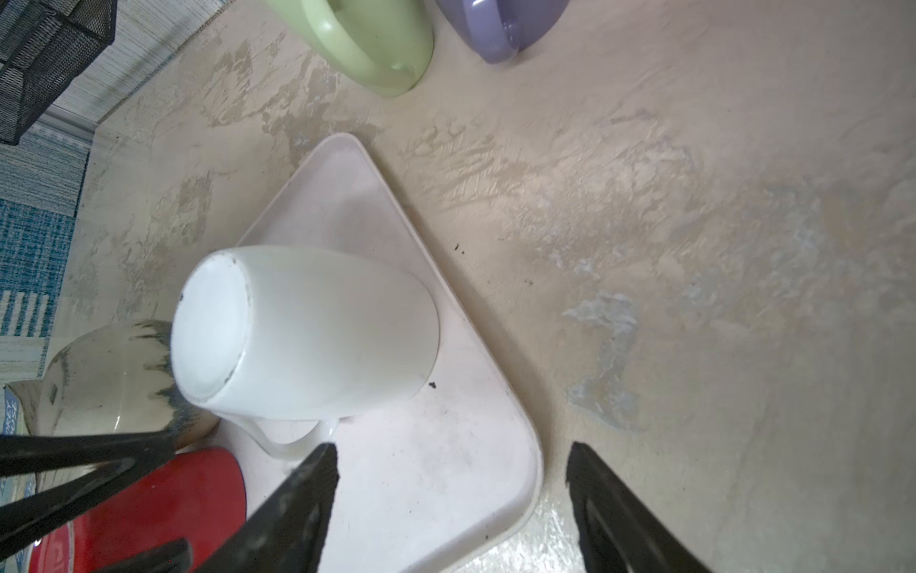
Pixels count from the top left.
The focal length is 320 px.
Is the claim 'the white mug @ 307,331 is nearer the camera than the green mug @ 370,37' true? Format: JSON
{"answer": "yes"}

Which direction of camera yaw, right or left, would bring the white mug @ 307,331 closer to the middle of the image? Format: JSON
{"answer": "left"}

